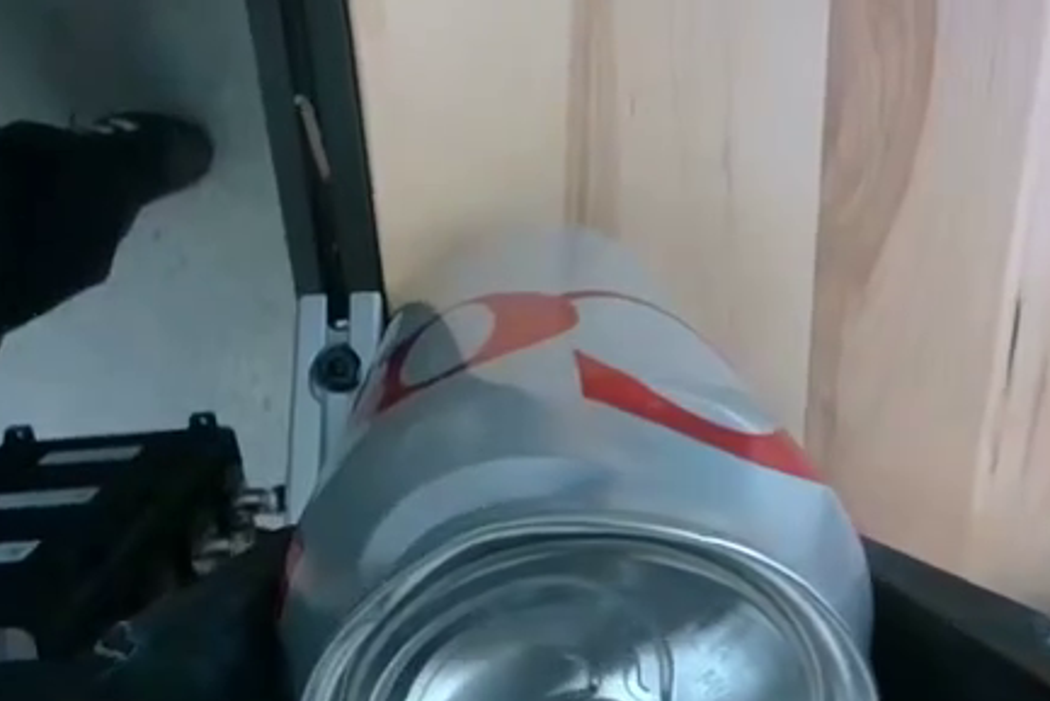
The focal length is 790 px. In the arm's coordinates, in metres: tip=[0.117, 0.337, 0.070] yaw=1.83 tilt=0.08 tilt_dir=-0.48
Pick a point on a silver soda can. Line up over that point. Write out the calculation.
Silver soda can: at (575, 653)
Where the gripper would land: (577, 569)
Offset right in the picture ≈ -0.002 m
Offset up in the picture ≈ 0.013 m, ignoring height (the point only appears below the landing spot because of the viewpoint)
Picture right, in the arm's axes = (cos(yaw), sin(yaw)) = (cos(1.83), sin(1.83)) = (-0.256, 0.967)
Picture up, in the arm's axes = (-sin(yaw), cos(yaw)) = (-0.967, -0.256)
Move = offset right × picture right + offset up × picture up = -0.002 × (-0.256, 0.967) + 0.013 × (-0.967, -0.256) = (-0.012, -0.005) m
Target = tip + move = (0.117, 0.337) + (-0.012, -0.005) = (0.105, 0.332) m
Length of the move = √((-0.012)² + (-0.005)²) = 0.013 m
Lined up to begin with (within 0.02 m)? 0.013 < 0.02, so yes
